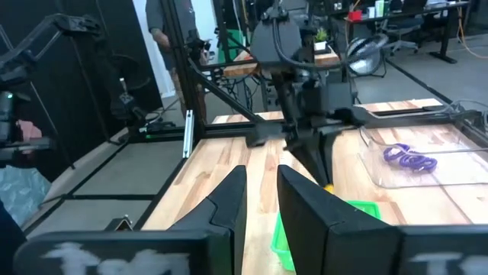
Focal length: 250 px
Along the tool axis, the green tray near 280,248 sits beyond the tool tip by 19 cm.
In this image, the green tray near 280,248 sits on the gripper's right.
For the arm to point straight at the green tray near 280,248, its up/down shift in the gripper's own frame is 23 cm down.
